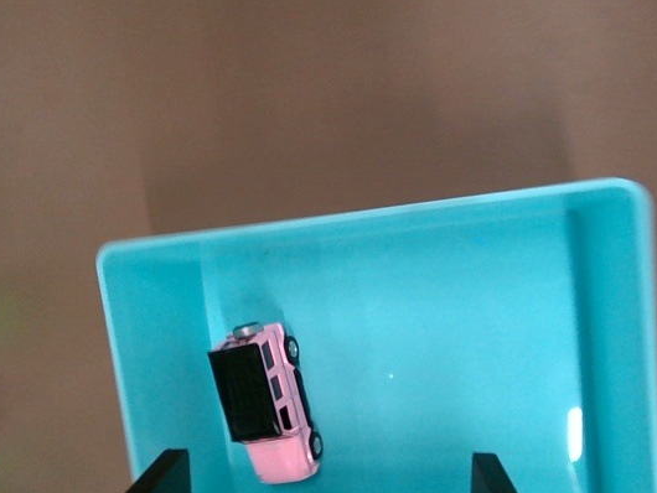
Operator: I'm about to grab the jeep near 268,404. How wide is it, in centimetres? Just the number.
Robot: 6.2
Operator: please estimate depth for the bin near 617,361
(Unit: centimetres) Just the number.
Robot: 29.0
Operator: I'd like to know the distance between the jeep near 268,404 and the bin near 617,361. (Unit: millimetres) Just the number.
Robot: 234
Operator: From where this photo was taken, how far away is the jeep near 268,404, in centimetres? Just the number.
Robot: 34.6
